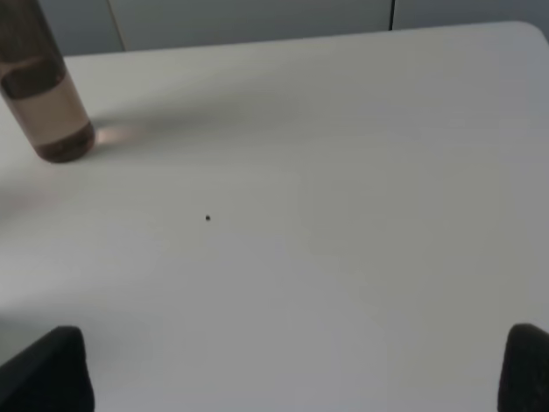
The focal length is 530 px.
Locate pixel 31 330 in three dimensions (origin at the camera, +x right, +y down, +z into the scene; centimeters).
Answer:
(-17.2, 8.8, 38.2)

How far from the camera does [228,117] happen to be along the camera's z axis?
53.4 centimetres

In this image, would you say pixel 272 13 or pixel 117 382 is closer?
pixel 117 382

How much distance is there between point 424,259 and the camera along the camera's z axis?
15.53 inches

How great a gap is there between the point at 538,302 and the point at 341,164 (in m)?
0.19

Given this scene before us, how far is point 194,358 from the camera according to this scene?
35.5cm

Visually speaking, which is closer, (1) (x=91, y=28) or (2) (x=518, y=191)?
(2) (x=518, y=191)

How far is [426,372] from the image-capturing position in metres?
0.34

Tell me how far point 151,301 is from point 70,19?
0.50 metres

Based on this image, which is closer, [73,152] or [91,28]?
[73,152]

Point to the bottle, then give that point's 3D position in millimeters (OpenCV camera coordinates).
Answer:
(41, 93), at (-200, -97, 464)

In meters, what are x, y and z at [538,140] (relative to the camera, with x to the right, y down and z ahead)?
(0.233, -0.058, 0.474)

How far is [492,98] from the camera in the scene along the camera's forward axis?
52.0cm

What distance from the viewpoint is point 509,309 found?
1.186 feet

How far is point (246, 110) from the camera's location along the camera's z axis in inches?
21.24

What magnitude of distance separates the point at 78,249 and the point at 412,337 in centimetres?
26.5

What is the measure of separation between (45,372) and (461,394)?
28.9cm

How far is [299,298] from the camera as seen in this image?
1.247 ft
